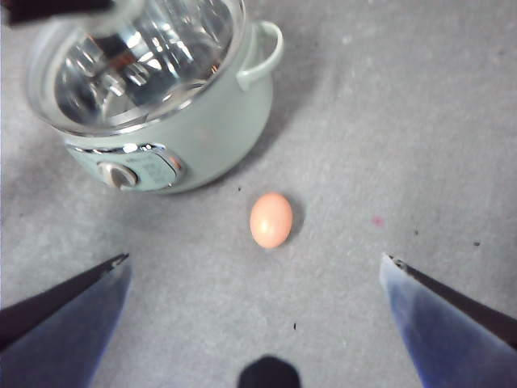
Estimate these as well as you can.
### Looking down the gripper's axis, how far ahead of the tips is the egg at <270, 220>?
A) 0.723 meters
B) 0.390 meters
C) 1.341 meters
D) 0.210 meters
D

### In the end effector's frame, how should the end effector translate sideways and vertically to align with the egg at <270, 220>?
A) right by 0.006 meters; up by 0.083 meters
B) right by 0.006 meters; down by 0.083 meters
B

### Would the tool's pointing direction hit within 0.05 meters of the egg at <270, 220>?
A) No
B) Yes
A

